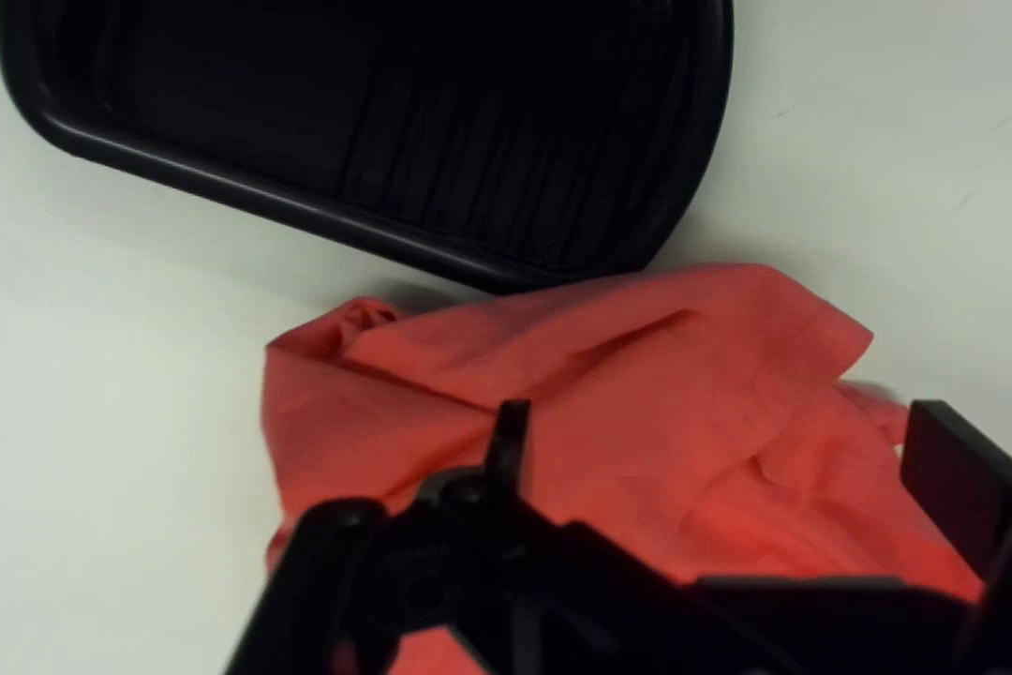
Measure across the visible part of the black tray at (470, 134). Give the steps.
Physical span ≈ 23.5 cm
Edge pixels: (57, 146), (713, 146)
Span in pixels = 713 − 57 = 656 px
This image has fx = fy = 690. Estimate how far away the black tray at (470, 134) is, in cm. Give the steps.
Distance from the camera = focal length × physical span / span in pixels = 690 × 23.5 / 656 = 24.7 cm
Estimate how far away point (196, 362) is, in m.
0.280
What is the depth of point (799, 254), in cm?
29.0
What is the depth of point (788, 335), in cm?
26.0
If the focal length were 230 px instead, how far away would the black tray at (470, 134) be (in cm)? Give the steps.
Distance from the camera = focal length × physical span / span in pixels = 230 × 23.5 / 656 = 8.2 cm
